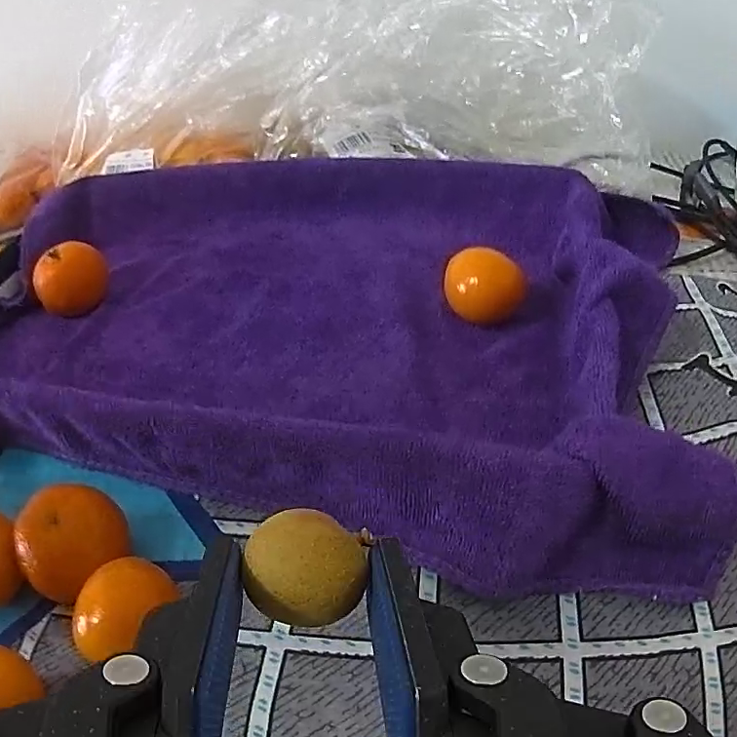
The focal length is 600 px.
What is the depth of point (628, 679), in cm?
13.5
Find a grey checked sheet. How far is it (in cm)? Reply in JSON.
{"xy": [732, 618], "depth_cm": 13.6}
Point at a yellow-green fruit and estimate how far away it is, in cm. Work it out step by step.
Location: (305, 566)
Edge pixels: (305, 509), (305, 627)
Span in pixels = 627 − 509 = 118 px
Physical span ≈ 2.3 cm
Distance from the camera = focal length × physical span ÷ span in pixels = 600 × 2.3 ÷ 118 = 11.7 cm
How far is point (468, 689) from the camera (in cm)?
7.2
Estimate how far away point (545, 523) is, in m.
0.150
